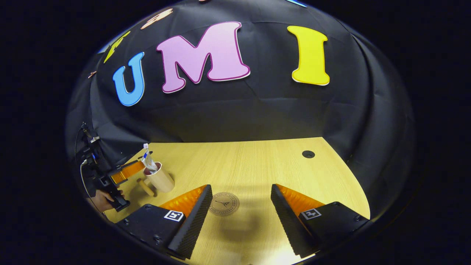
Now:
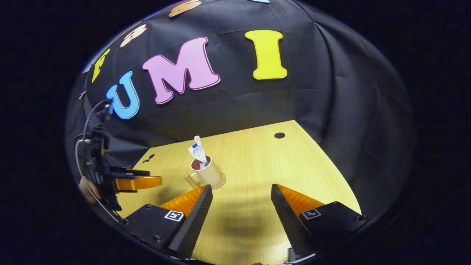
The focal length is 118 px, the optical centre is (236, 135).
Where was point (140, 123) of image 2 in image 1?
[143, 114]
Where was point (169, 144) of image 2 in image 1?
[172, 143]
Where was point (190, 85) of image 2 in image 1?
[210, 74]
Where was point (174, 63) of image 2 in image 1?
[195, 46]
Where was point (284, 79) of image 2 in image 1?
[324, 88]
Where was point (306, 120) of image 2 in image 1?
[335, 139]
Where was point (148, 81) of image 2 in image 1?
[159, 64]
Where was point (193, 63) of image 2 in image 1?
[218, 48]
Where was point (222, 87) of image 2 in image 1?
[251, 83]
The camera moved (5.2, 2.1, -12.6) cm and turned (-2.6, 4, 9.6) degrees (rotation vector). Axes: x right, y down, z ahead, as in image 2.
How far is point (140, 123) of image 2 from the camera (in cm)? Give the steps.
Match in image 1: (143, 114)
Lens distortion: too large to triangulate
Depth: about 58.4 cm
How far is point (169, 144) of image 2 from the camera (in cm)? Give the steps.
Match in image 1: (172, 143)
Lens distortion: too large to triangulate
Depth: about 73.8 cm
